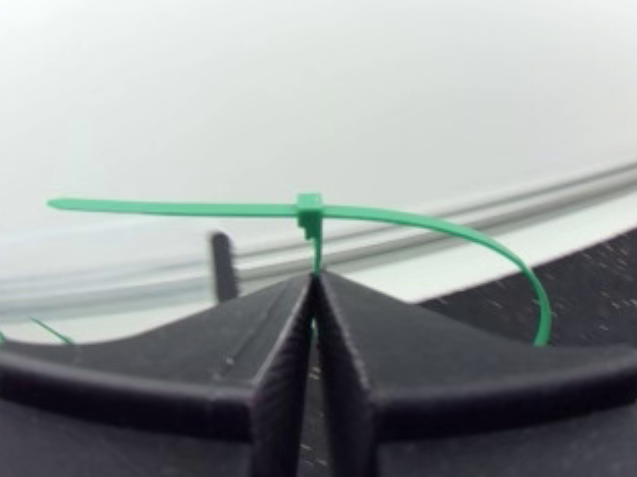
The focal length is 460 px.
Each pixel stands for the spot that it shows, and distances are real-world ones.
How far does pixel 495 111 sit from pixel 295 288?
51.5cm

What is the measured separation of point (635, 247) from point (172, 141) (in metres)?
0.585

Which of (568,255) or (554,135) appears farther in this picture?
(554,135)

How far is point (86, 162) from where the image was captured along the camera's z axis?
432 millimetres

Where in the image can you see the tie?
(311,213)

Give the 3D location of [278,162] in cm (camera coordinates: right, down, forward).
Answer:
(-4.3, -8.2, 49.1)

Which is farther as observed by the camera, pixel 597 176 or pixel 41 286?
pixel 597 176

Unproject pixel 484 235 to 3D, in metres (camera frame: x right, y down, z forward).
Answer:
(0.208, 0.001, 0.557)

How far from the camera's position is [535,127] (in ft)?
1.834

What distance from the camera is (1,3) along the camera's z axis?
0.318 m

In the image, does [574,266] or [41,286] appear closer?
[41,286]

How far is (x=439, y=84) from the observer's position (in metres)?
0.488

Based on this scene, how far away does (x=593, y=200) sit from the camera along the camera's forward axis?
0.616m

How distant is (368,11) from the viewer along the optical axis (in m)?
0.420

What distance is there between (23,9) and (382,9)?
0.359 meters

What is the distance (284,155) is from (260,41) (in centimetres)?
12.7

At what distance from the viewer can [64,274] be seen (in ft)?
1.593

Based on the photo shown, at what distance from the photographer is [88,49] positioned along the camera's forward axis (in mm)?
371
